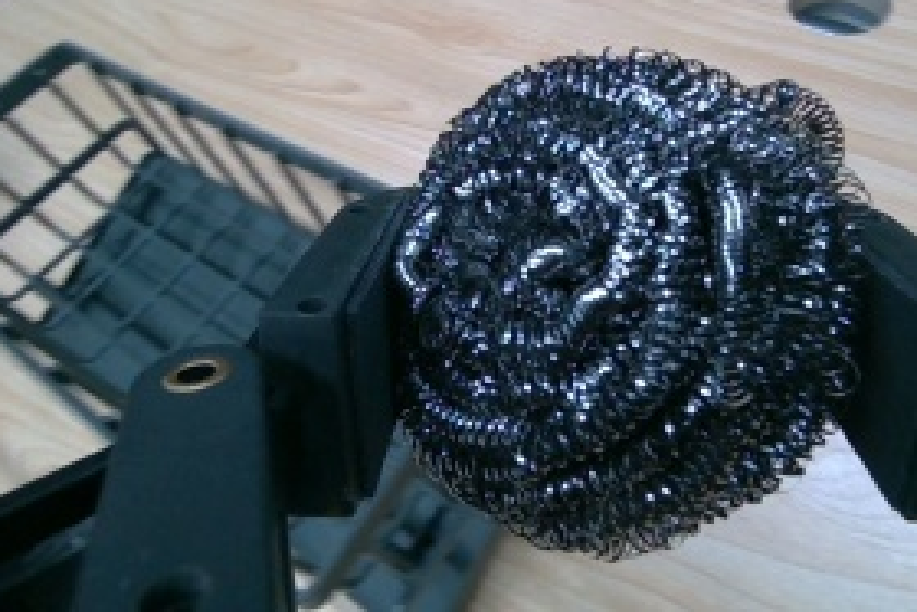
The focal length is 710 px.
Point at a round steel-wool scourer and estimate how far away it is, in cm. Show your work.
Location: (630, 247)
Endpoints: (611, 558), (640, 54)
Size in the image = √((640 - 611)² + (558 - 54)²) = 505 px
True size ≈ 6.0 cm
Depth = focal length × true size / size in the image = 710 × 6.0 / 505 = 8.4 cm
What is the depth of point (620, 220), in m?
0.08
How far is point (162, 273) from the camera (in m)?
0.28
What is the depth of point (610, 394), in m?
0.08
